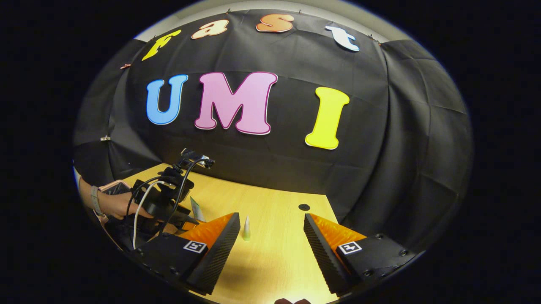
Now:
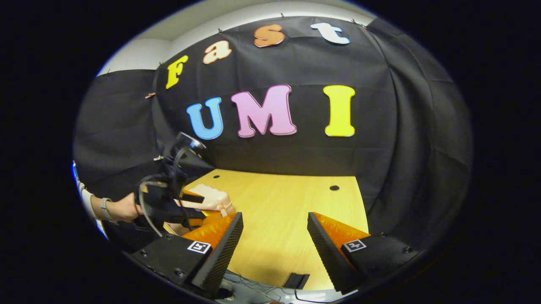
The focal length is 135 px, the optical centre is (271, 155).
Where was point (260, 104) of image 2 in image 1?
[233, 91]
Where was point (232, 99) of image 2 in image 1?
[201, 78]
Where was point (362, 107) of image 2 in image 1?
[352, 118]
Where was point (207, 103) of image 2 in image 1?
[171, 80]
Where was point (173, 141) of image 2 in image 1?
[124, 121]
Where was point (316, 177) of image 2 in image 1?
[281, 192]
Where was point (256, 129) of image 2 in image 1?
[218, 121]
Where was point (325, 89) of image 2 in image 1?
[318, 90]
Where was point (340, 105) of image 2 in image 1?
[330, 112]
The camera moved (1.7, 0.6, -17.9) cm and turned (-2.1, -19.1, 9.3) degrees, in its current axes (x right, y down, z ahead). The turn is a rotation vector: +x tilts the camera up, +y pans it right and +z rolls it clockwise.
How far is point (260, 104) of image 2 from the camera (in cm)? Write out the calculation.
Same point in image 1: (233, 91)
Lens distortion: too large to triangulate
Depth ≈ 71.8 cm
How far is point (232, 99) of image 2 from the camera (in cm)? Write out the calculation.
Same point in image 1: (201, 78)
Lens distortion: too large to triangulate
Depth ≈ 74.9 cm
